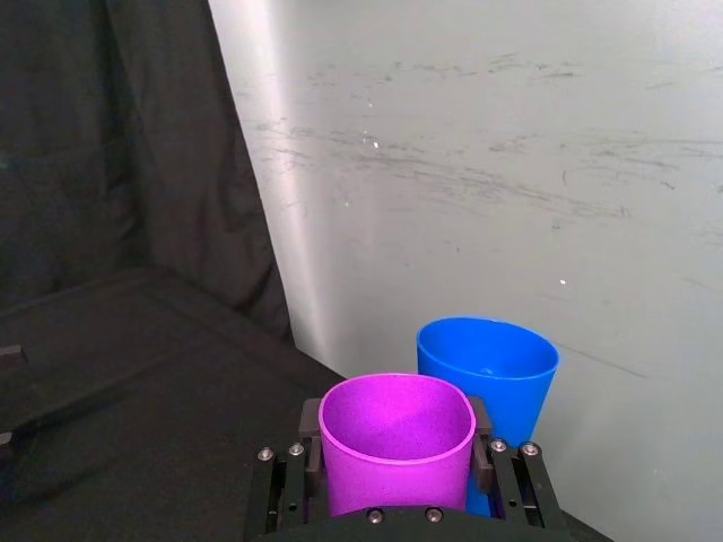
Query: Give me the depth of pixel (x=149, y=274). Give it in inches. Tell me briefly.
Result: From where the picture was taken, pixel (x=149, y=274) is about 29.8 in away.
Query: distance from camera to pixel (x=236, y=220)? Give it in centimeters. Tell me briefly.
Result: The distance between the lens and pixel (x=236, y=220) is 84.9 cm.
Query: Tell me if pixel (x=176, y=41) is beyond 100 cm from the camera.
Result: No.
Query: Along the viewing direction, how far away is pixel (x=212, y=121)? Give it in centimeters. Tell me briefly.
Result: In this image, the depth of pixel (x=212, y=121) is roughly 77.7 cm.
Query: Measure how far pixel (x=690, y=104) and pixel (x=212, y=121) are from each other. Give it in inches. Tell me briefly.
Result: Measured point to point, pixel (x=690, y=104) and pixel (x=212, y=121) are 26.9 in apart.
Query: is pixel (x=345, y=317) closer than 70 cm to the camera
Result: No.
